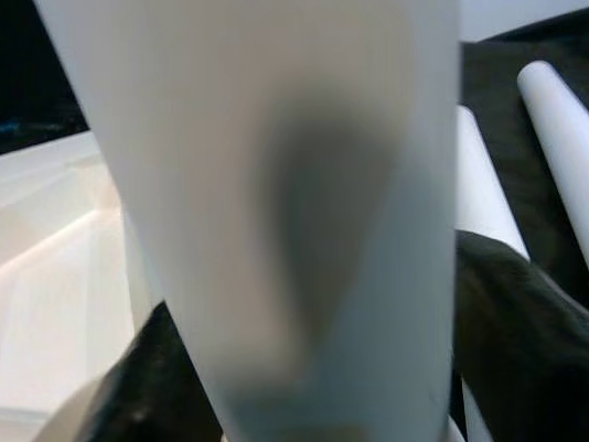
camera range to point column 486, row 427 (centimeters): 7.0
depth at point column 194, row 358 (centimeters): 6.2
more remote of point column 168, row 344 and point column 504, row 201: point column 504, row 201
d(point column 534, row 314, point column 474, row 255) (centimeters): 1.3
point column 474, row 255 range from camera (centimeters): 7.3
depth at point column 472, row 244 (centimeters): 7.6
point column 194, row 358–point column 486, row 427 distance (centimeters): 4.6
